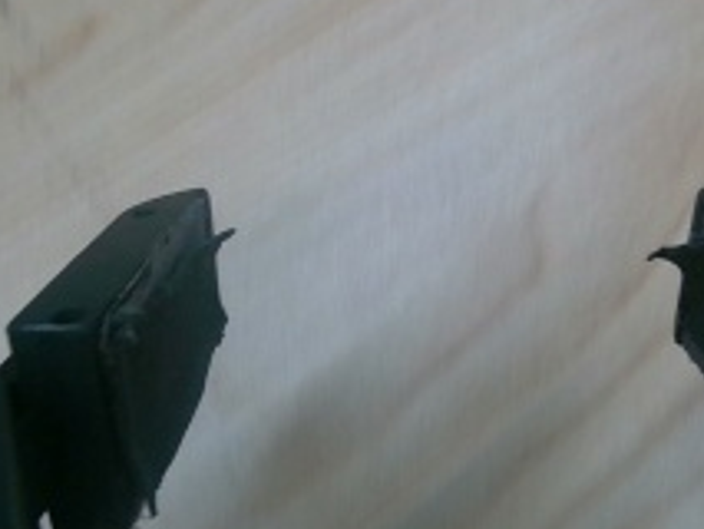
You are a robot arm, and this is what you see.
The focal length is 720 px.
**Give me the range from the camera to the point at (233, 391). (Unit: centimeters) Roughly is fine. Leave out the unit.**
13

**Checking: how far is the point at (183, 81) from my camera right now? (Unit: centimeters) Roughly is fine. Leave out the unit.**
16

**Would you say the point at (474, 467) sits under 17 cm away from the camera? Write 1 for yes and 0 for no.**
1

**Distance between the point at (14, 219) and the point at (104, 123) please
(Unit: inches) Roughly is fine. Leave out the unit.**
1

